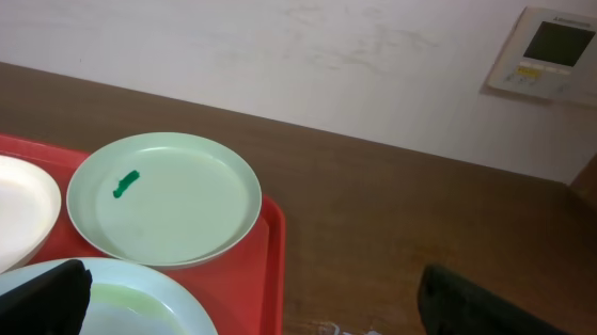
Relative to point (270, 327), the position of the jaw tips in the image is higher.
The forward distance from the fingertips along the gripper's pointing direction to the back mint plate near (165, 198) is 23.7 cm.
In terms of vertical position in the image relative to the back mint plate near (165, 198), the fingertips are further down.
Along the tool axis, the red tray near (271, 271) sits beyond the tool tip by 16.4 cm.
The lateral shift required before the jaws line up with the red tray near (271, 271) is 1.6 cm to the right.
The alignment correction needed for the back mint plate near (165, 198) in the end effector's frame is 9.3 cm to the left and 12.4 cm down.
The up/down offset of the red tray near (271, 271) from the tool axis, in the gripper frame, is 15.2 cm down.
